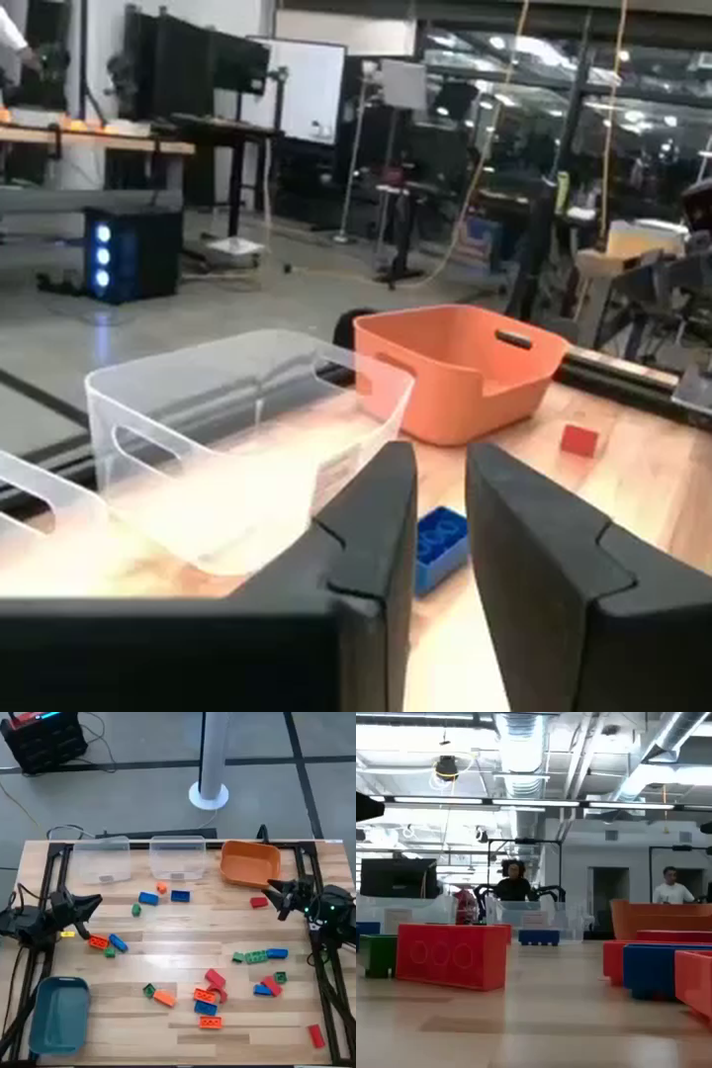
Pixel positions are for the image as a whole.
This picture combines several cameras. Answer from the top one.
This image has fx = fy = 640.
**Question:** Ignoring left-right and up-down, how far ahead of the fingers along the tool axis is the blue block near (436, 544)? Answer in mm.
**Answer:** 221

